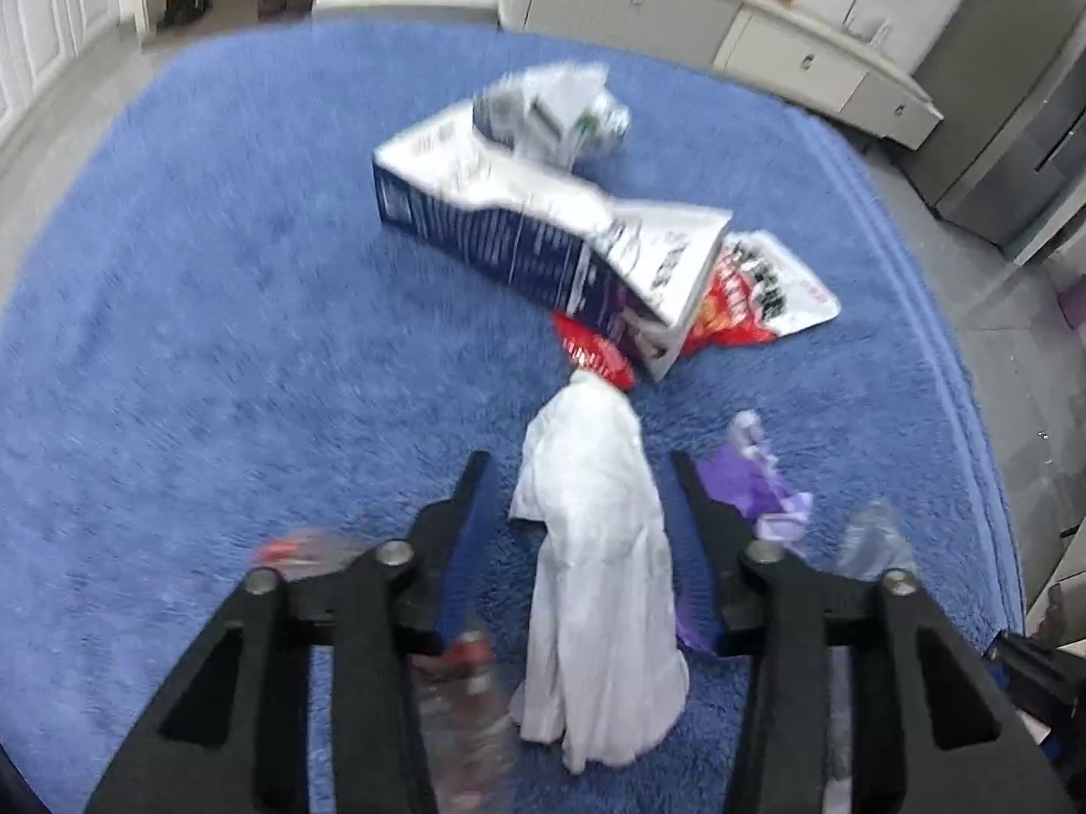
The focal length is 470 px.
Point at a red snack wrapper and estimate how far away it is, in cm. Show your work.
Pixel: (594, 352)
Edge pixels: (555, 330), (634, 378)
Span in the image = sqrt((634 - 555)^2 + (378 - 330)^2) = 92 px
Physical span: about 3.4 cm
Depth = focal length * physical span / span in the image = 470 * 3.4 / 92 = 17.4 cm
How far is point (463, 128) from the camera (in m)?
0.17
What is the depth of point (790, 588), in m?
0.07
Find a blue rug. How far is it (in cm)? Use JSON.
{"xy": [221, 362], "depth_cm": 13.1}
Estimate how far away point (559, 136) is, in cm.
16.3
